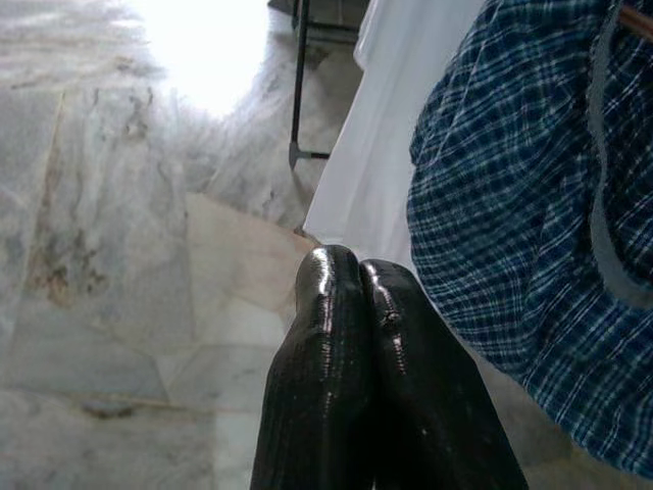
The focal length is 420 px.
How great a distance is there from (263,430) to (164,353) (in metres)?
0.780

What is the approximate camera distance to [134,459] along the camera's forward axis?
0.655 metres

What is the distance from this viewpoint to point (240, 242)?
0.930 meters

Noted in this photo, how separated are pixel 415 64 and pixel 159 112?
824mm

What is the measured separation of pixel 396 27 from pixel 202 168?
62.9 cm

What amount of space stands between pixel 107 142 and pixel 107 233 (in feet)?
0.985

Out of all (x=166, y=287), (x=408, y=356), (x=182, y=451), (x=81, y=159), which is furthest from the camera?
(x=81, y=159)

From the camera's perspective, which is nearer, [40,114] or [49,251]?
[49,251]

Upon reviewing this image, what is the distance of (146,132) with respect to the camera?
109.7 cm

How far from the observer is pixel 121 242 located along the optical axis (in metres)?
0.882

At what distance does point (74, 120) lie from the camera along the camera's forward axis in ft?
3.541

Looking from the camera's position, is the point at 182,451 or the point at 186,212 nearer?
the point at 182,451

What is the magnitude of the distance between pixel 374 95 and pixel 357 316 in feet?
2.133

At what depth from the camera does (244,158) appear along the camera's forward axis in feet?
3.591

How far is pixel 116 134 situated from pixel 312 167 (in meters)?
0.520

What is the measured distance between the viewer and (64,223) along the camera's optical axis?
0.890 m

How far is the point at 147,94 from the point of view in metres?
1.196

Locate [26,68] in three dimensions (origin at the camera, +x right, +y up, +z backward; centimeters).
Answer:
(-87.3, 50.8, -118.0)

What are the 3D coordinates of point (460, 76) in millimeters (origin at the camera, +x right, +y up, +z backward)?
(102, 133, -321)

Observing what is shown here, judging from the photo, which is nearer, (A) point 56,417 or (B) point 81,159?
(A) point 56,417

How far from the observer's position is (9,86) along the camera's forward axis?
1.123 m

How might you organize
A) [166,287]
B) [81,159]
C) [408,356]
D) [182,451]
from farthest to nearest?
1. [81,159]
2. [166,287]
3. [182,451]
4. [408,356]

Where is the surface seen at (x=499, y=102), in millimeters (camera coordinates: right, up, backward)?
(120, 101, -291)
